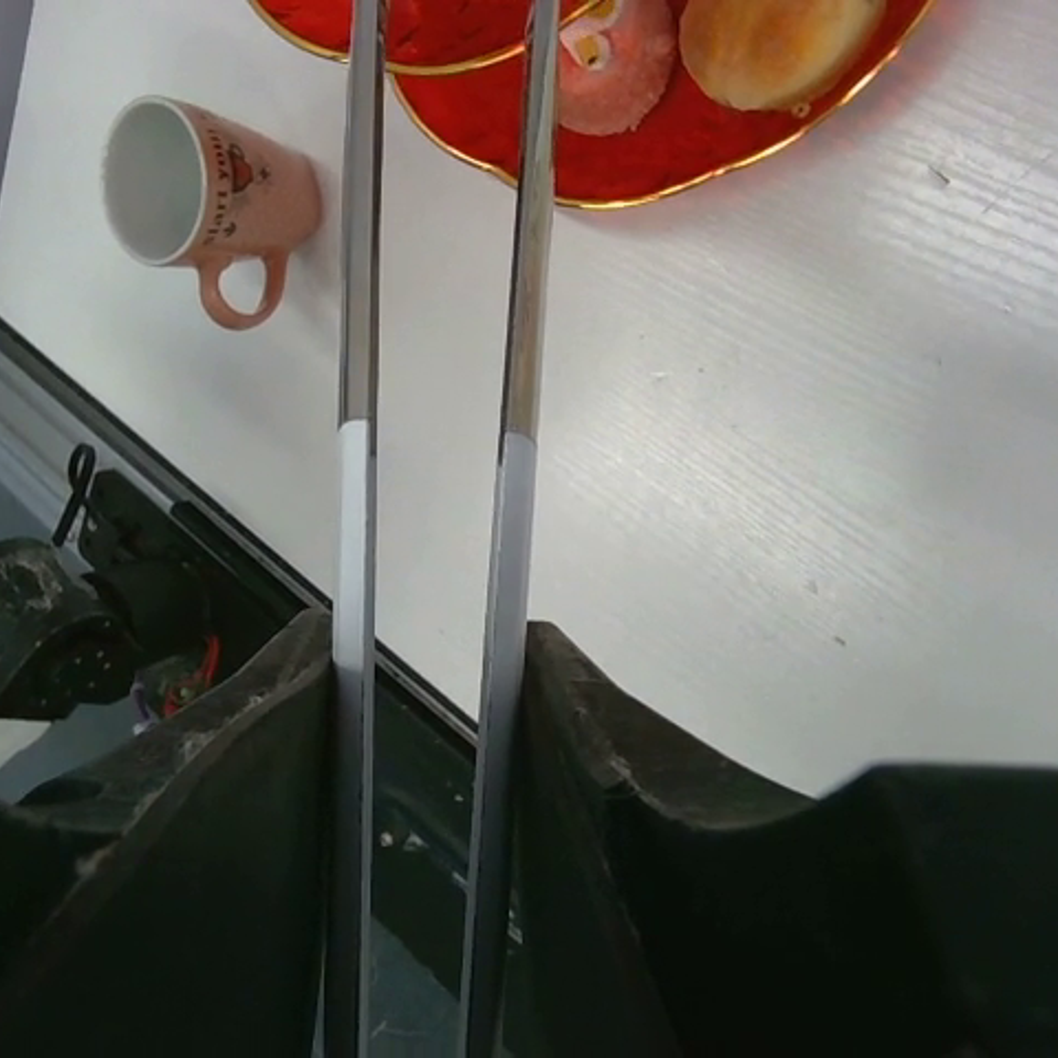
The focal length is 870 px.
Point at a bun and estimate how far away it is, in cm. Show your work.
Position in the image: (752, 54)
Endpoints: (682, 55), (858, 55)
Apparent span = 858 - 682 = 176 px
Real span ~ 5.5 cm
Distance = focal length * real span / apparent span = 870 * 5.5 / 176 = 27.2 cm
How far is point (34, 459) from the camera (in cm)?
60.3
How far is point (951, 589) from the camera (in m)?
0.310
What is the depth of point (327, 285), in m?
0.439
